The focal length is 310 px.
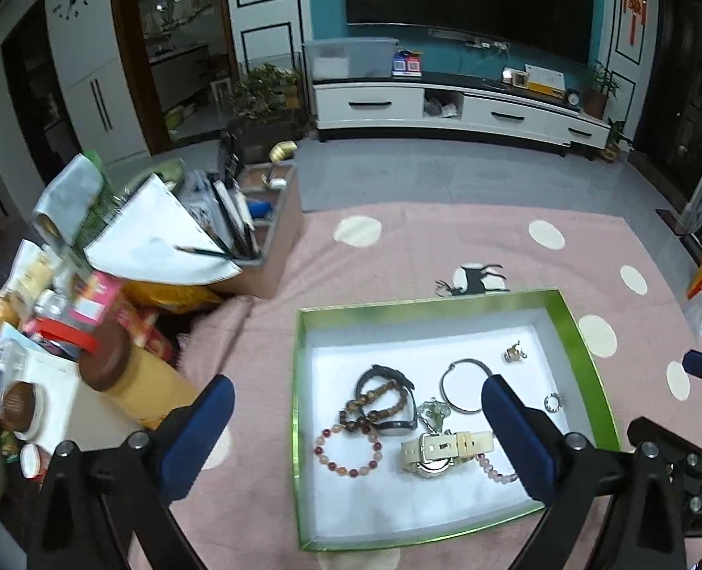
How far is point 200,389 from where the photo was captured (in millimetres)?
293

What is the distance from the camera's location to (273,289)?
1.239 feet

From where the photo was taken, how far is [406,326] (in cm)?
30.3

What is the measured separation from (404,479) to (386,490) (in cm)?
1.9

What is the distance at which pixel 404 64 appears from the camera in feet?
4.504

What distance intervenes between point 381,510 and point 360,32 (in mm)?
2081

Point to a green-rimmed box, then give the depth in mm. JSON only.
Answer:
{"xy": [302, 412], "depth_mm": 232}

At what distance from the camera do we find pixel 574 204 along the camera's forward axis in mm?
1291

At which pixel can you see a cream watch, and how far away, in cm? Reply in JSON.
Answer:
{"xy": [444, 449], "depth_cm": 20.1}

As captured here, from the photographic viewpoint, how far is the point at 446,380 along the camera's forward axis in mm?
295

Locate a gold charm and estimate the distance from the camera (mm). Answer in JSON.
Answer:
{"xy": [514, 353], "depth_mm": 303}

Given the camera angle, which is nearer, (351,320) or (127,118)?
(351,320)

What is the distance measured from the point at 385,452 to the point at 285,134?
1.583 m

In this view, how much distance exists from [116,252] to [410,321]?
1.199 feet

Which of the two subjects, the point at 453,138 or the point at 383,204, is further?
the point at 453,138

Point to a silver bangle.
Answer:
(464, 387)

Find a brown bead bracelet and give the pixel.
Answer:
[374,407]

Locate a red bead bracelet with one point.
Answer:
(347,452)

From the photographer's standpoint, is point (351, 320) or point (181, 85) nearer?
point (351, 320)

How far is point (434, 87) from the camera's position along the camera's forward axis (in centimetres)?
138.3

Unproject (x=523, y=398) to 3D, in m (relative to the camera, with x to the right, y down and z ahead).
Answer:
(0.184, 0.121, 0.272)

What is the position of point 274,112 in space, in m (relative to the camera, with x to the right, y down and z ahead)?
(-0.453, -1.011, 1.542)

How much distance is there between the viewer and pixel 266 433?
0.885ft
